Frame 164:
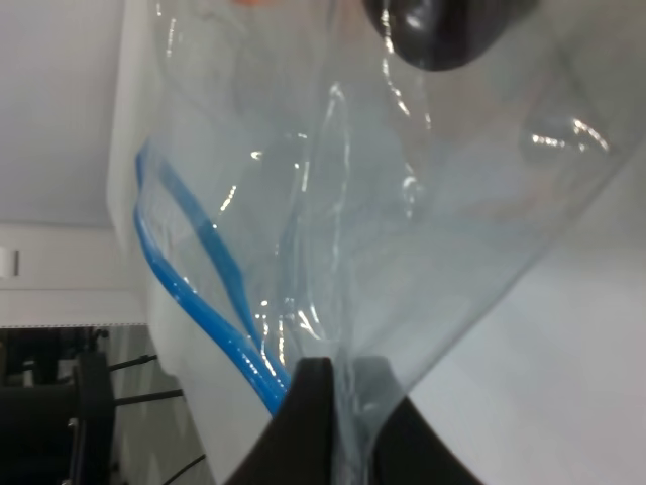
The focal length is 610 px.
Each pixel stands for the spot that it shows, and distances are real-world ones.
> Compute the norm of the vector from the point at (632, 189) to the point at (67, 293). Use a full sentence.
As the crow flies, the point at (632, 189) to the point at (67, 293) is 63.0 inches.
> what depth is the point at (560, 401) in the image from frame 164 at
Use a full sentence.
The depth at the point at (560, 401) in the image from frame 164 is 6.4 inches.
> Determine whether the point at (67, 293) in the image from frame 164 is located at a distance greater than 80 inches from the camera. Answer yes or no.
No.
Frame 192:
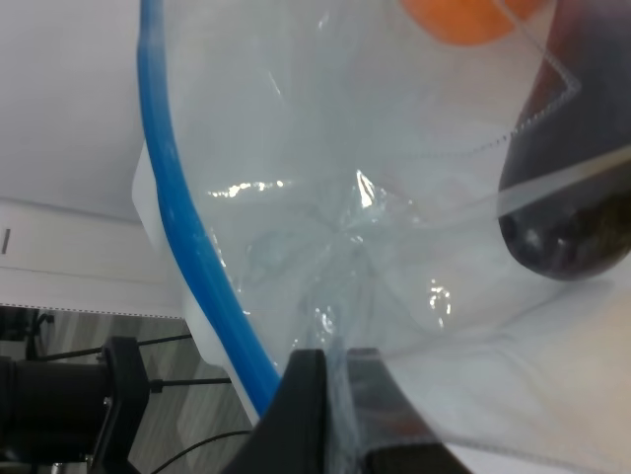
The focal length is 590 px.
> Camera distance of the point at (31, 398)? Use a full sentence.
The range from the camera to the point at (31, 398) is 22.9 inches.
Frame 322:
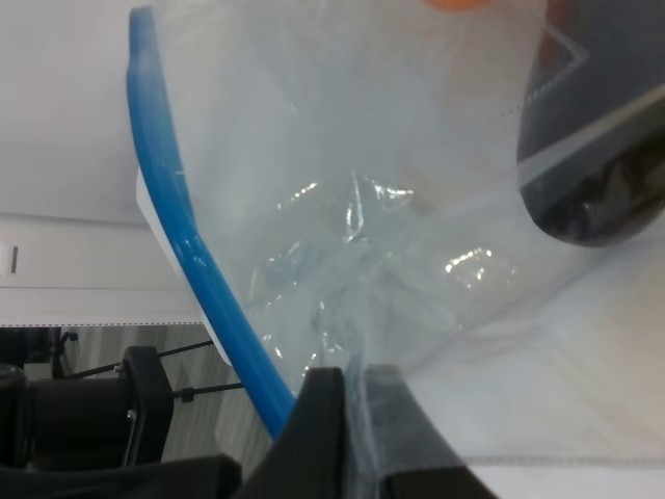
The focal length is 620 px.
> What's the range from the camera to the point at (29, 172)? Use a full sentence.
Relative to the camera, the point at (29, 172) sits at a depth of 36.0 inches.
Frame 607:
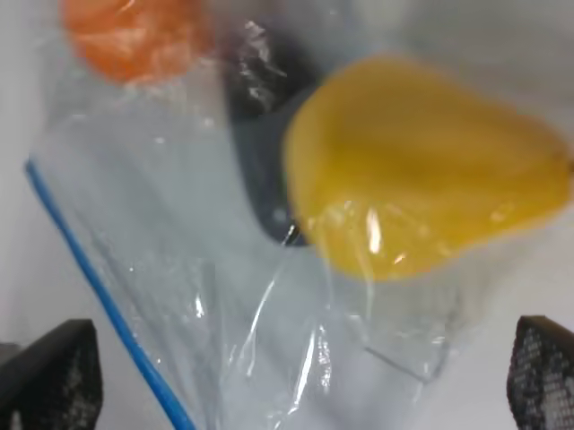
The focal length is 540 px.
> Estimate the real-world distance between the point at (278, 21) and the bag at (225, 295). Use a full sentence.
From the point at (278, 21) to the bag at (225, 295) it is 6.0 inches.
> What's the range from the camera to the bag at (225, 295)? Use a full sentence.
Relative to the camera, the bag at (225, 295) sits at a depth of 12.3 inches.
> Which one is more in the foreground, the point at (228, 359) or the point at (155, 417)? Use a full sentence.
In the comparison between the point at (228, 359) and the point at (155, 417), the closer to the camera is the point at (228, 359).
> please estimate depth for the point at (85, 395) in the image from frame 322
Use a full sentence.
Relative to the camera, the point at (85, 395) in the image from frame 322 sits at a depth of 24.0 inches.
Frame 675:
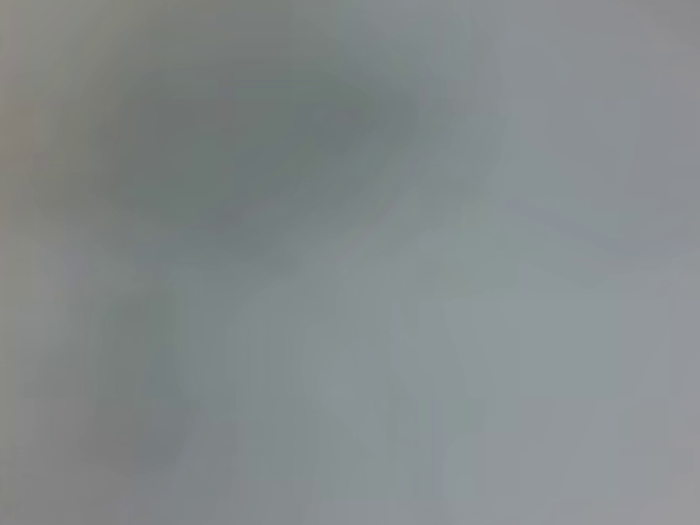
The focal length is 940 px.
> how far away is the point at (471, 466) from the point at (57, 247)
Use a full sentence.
distance from the point at (57, 247) to the point at (471, 466) is roughly 7.6 inches
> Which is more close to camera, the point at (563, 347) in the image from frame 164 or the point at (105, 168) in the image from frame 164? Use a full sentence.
The point at (563, 347) in the image from frame 164 and the point at (105, 168) in the image from frame 164 differ in depth, and the closer of them is the point at (563, 347) in the image from frame 164.
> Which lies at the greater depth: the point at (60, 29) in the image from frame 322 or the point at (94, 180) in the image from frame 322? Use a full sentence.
Between the point at (60, 29) in the image from frame 322 and the point at (94, 180) in the image from frame 322, the more distant from the lens is the point at (94, 180) in the image from frame 322.
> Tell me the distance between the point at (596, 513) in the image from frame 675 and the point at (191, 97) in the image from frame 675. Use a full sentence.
Between the point at (596, 513) in the image from frame 675 and the point at (191, 97) in the image from frame 675, the distance is 9.7 inches.
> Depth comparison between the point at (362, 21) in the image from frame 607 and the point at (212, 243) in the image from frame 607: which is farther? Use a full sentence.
From the camera's viewpoint, the farther of the point at (362, 21) in the image from frame 607 and the point at (212, 243) in the image from frame 607 is the point at (212, 243) in the image from frame 607.
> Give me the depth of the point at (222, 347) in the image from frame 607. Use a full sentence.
From the lens, the point at (222, 347) in the image from frame 607 is about 12.4 inches away.
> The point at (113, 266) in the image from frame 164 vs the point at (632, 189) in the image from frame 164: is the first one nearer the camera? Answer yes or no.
No.
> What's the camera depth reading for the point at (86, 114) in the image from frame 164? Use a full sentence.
The camera is separated from the point at (86, 114) in the image from frame 164 by 35.0 inches.
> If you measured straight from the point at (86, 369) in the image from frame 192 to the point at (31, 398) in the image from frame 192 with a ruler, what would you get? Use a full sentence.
The point at (86, 369) in the image from frame 192 and the point at (31, 398) in the image from frame 192 are 2.4 inches apart.
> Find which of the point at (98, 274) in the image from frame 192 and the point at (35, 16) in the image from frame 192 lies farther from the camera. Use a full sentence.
Out of the point at (98, 274) in the image from frame 192 and the point at (35, 16) in the image from frame 192, the one further from the camera is the point at (98, 274) in the image from frame 192.
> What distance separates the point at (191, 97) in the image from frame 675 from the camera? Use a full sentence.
The camera is separated from the point at (191, 97) in the image from frame 675 by 16.8 inches.
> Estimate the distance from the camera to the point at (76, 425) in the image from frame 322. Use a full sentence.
The distance from the camera to the point at (76, 425) in the image from frame 322 comes out to 23.5 inches.
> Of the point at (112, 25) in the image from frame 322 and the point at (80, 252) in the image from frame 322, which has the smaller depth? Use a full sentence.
The point at (112, 25) in the image from frame 322 and the point at (80, 252) in the image from frame 322 differ in depth, and the closer of them is the point at (112, 25) in the image from frame 322.
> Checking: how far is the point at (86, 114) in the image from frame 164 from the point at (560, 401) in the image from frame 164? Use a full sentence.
From the point at (86, 114) in the image from frame 164 to the point at (560, 401) in the image from frame 164 it is 33.9 inches.
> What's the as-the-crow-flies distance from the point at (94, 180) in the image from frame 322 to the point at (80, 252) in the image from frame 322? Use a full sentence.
The distance from the point at (94, 180) in the image from frame 322 to the point at (80, 252) in the image from frame 322 is 24.8 inches.
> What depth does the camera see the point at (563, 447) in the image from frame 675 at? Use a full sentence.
From where the picture was taken, the point at (563, 447) in the image from frame 675 is about 14.8 inches away.
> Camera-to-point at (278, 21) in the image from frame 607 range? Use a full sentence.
Measured from the camera, the point at (278, 21) in the image from frame 607 is 11.2 inches away.
